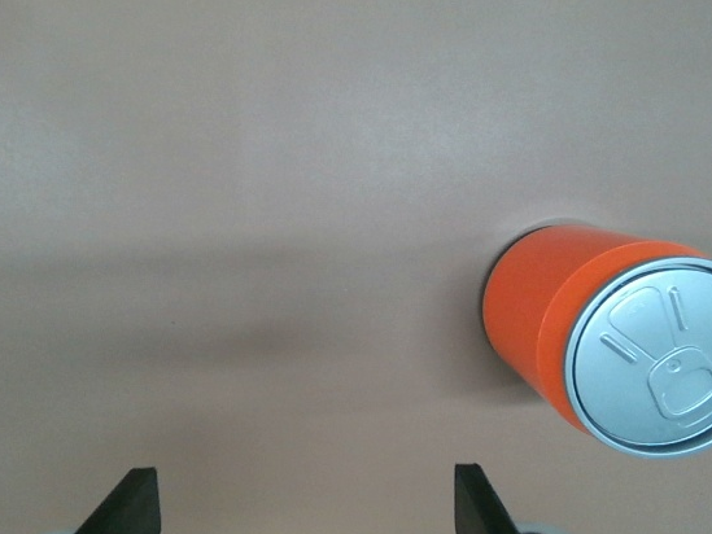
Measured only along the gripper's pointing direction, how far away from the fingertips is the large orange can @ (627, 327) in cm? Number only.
21.8
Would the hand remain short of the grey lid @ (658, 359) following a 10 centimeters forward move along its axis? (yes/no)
Yes
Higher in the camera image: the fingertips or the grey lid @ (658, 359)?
The grey lid @ (658, 359)
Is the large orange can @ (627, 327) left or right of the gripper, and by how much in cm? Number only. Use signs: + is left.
-23.2
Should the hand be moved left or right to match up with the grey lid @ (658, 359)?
right
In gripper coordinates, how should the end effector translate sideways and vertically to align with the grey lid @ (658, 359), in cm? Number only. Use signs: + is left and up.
-25.9, -2.0
